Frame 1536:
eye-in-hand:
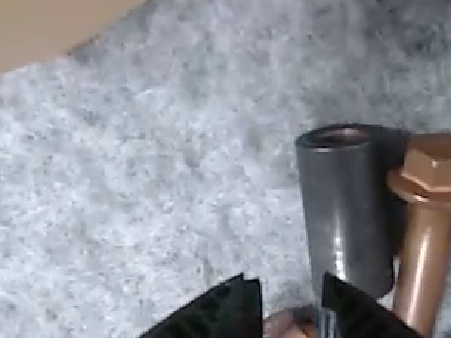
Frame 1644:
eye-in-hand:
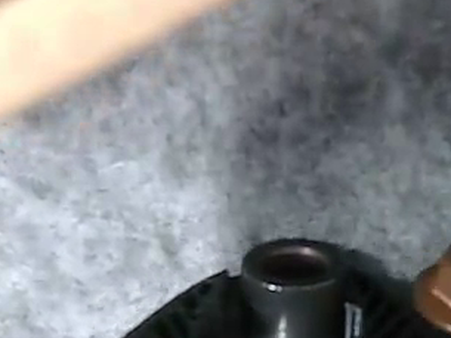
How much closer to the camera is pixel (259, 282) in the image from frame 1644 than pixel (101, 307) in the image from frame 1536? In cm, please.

6.1 cm

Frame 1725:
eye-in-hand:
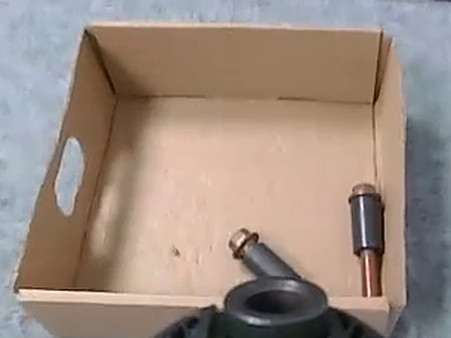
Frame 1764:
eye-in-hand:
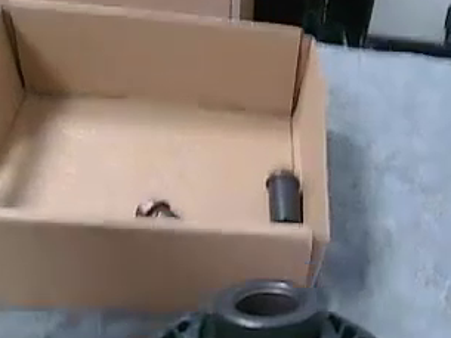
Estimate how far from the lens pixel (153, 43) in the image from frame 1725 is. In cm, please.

41.7 cm

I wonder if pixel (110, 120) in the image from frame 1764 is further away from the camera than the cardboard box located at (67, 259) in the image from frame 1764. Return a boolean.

True

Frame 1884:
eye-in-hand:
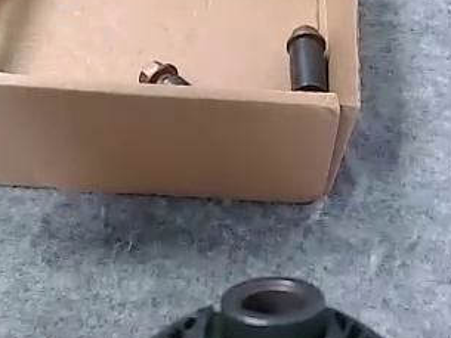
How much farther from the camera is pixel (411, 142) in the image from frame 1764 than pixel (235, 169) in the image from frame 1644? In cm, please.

30.2 cm

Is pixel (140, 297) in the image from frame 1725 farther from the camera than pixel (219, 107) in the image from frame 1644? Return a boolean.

True

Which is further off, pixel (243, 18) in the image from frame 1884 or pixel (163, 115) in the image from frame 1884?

Pixel (243, 18) in the image from frame 1884

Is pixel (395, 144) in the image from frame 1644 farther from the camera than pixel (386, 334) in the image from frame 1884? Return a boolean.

False

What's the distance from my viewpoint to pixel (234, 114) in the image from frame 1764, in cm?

42.3 cm

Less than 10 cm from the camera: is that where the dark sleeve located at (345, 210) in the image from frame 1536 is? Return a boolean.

False

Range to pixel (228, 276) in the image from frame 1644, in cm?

11.0 cm

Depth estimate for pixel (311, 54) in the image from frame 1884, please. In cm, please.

31.5 cm

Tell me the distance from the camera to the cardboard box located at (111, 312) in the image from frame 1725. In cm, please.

34.0 cm

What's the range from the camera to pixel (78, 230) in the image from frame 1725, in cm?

40.3 cm

